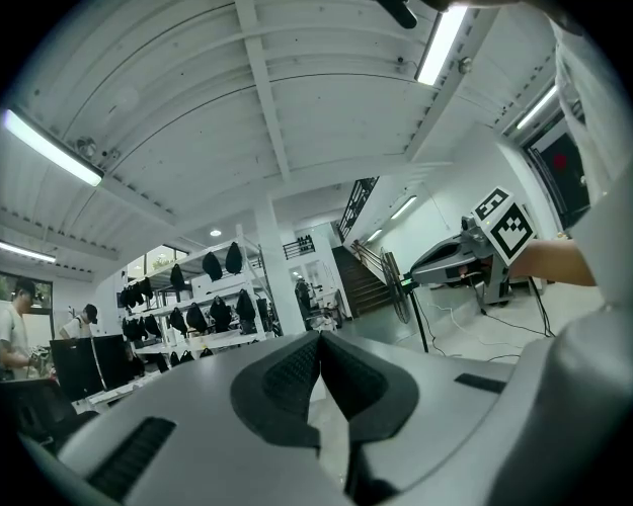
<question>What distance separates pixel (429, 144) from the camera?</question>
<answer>Roughly 6 feet.</answer>
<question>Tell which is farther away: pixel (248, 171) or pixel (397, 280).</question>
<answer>Pixel (248, 171), I'd say.</answer>
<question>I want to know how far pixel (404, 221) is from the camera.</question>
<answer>It's roughly 14 feet from the lens.</answer>
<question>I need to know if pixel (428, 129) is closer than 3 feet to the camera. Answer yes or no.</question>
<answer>no</answer>
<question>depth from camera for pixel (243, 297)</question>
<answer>Estimated at 4 feet.</answer>
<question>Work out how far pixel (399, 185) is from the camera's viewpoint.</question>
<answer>Estimated at 10 feet.</answer>
